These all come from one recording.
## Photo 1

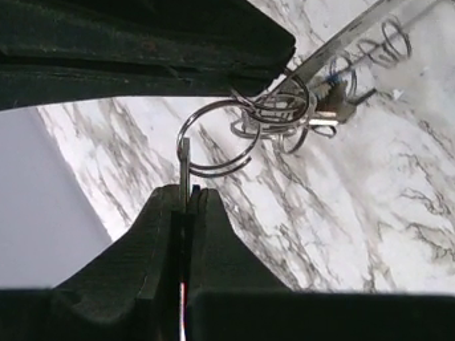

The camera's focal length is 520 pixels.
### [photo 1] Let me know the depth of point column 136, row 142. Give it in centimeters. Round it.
60 centimeters

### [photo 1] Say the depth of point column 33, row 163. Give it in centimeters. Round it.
76 centimeters

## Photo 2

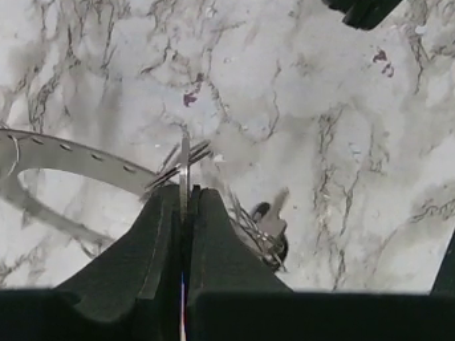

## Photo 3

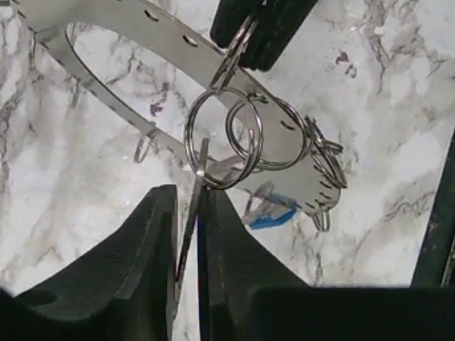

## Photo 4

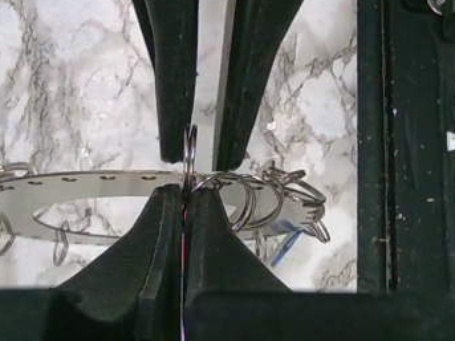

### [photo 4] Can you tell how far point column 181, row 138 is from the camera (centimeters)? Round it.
14 centimeters

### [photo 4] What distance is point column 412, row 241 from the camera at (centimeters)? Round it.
42 centimeters

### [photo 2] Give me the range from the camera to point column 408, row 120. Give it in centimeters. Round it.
37 centimeters

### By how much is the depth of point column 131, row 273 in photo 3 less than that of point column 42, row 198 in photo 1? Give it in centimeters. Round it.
66 centimeters

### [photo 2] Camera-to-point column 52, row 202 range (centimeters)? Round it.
37 centimeters

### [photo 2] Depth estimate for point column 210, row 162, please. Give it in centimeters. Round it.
37 centimeters

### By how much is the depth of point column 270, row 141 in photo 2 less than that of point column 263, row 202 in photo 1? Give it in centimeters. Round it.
13 centimeters

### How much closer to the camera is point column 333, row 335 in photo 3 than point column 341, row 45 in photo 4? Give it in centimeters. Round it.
41 centimeters

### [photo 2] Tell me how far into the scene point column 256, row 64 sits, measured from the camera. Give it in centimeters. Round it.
36 centimeters

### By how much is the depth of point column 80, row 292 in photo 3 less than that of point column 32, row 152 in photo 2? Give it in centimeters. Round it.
28 centimeters

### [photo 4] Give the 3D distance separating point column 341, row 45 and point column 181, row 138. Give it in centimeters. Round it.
33 centimeters

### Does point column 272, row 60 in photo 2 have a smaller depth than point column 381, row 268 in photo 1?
yes

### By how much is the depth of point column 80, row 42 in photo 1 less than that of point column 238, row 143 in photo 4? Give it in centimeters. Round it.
3 centimeters

